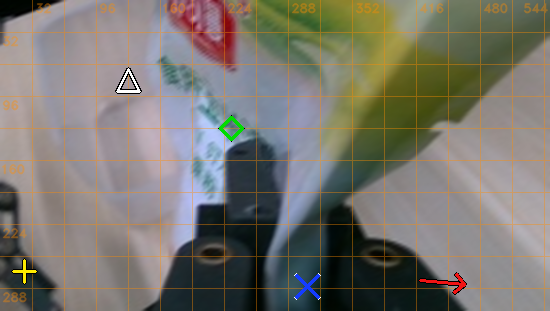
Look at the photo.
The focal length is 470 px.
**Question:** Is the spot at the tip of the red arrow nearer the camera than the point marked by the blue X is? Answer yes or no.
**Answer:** no

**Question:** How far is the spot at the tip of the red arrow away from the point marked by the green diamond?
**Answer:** The Euclidean distance from the spot at the tip of the red arrow to the point marked by the green diamond measures 0.219 metres.

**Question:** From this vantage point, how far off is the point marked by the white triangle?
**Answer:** Measured from the camera, the point marked by the white triangle is 0.380 metres away.

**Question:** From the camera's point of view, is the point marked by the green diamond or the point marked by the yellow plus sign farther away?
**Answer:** In terms of distance to the camera, between the point marked by the yellow plus sign and the point marked by the green diamond the larger belongs to the point marked by the yellow plus sign.

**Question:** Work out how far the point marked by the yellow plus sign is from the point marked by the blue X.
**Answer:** In the real scene, the point marked by the yellow plus sign and the point marked by the blue X are separated by 0.168 metres, point to point.

